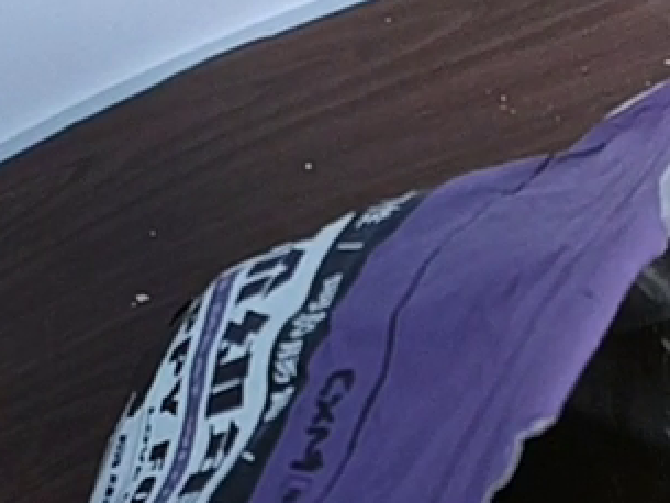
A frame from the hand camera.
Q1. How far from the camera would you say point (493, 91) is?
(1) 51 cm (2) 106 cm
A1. 1

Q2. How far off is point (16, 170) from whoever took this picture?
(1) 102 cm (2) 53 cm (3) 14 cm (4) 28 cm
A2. 2

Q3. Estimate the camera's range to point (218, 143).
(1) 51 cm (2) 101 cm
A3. 1

